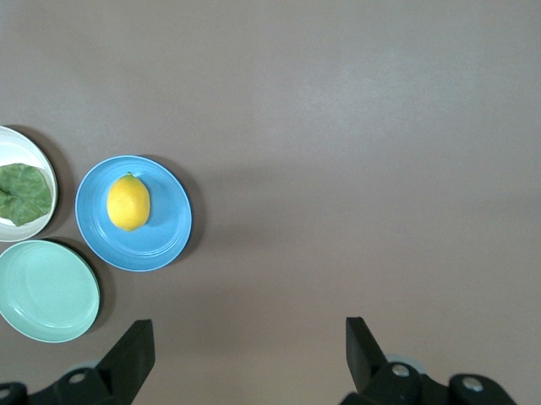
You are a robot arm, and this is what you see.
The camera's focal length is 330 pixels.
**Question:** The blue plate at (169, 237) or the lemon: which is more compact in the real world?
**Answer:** the lemon

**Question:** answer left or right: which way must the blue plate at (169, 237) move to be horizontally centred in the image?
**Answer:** right

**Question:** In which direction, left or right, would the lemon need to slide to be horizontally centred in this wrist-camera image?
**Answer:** right

